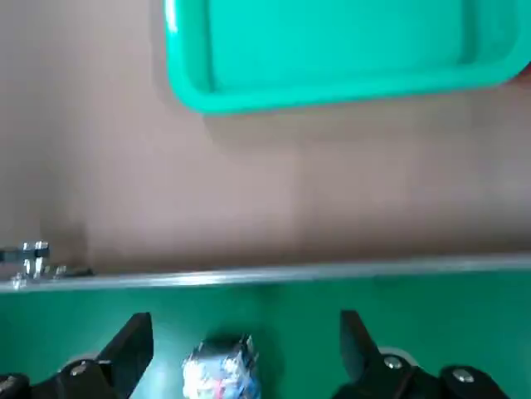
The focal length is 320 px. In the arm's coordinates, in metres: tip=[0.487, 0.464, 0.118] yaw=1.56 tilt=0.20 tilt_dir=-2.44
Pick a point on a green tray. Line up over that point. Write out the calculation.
Green tray: pixel (242, 54)
Going straight down, the gripper lands at: (262, 291)
Offset right in the image ≈ -0.025 m
Offset up in the image ≈ 0.183 m
Image right, in the arm's axes = (cos(yaw), sin(yaw)) = (cos(1.56), sin(1.56)) = (0.011, 1.000)
Image up, in the arm's axes = (-sin(yaw), cos(yaw)) = (-1.000, 0.011)
Move = offset right · image right + offset up · image up = -0.025 · (0.011, 1.000) + 0.183 · (-1.000, 0.011) = (-0.183, -0.023) m
Target = tip + move = (0.487, 0.464) + (-0.183, -0.023) = (0.304, 0.441) m
Distance to move = √((-0.183)² + (-0.023)²) = 0.184 m
Already lined up (within 0.02 m)? 0.184 ≥ 0.02, so no
